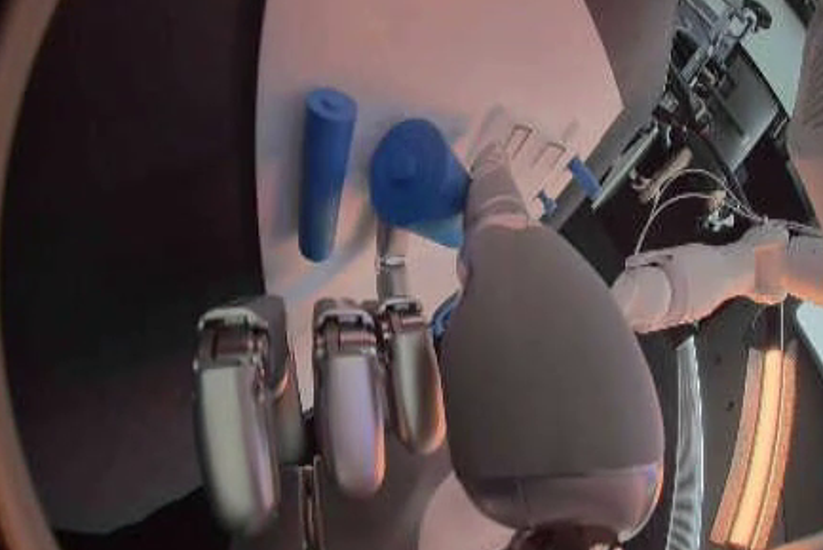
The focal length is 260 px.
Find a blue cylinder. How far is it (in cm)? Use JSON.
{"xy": [327, 168], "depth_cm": 6.5}
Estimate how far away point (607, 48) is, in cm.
14.1
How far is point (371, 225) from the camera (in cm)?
12.7
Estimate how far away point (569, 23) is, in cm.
10.2
